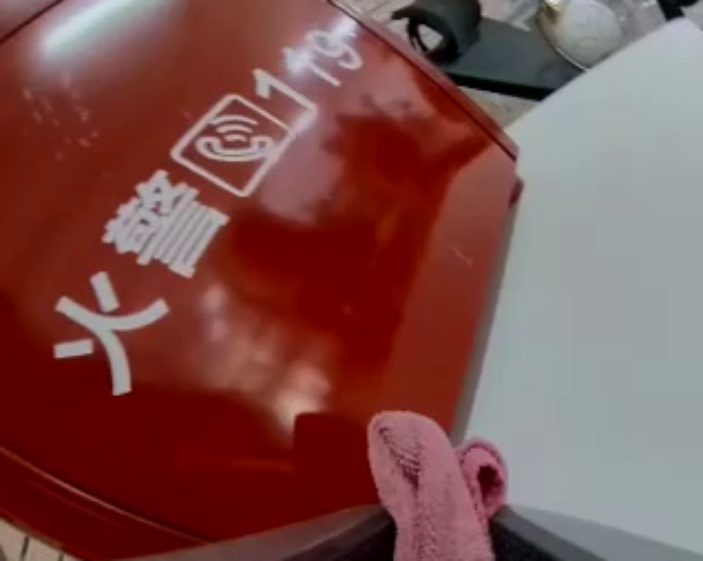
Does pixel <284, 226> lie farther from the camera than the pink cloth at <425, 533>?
yep
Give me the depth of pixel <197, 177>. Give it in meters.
0.137 meters
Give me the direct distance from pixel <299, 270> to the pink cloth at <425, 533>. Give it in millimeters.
107 millimeters
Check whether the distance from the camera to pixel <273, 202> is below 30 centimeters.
yep
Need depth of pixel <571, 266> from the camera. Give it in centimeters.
16.4 centimeters
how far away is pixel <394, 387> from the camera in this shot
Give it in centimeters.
14.1 centimeters
